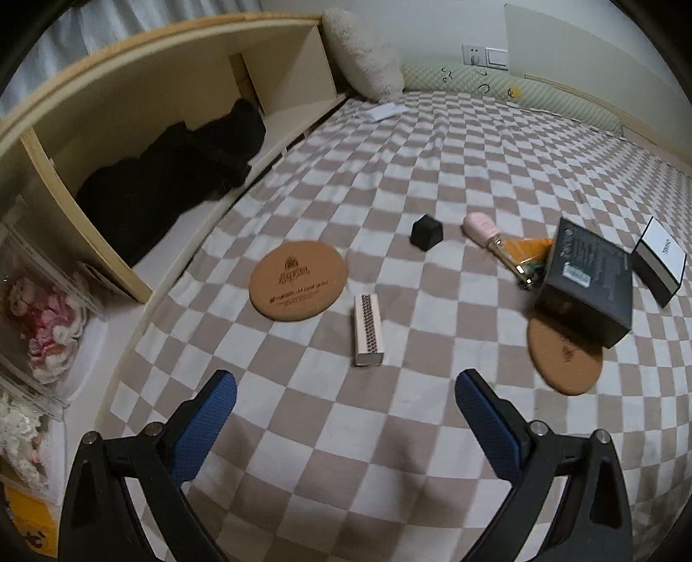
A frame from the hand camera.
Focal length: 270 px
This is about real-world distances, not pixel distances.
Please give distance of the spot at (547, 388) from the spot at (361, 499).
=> 16.9 centimeters
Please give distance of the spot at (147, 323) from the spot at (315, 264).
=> 20.0 centimeters
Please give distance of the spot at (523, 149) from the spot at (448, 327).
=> 45.2 centimeters
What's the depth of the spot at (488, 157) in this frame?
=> 36.4 centimeters
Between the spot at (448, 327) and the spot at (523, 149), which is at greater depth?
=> the spot at (523, 149)
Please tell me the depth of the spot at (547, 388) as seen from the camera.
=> 16.3 centimeters
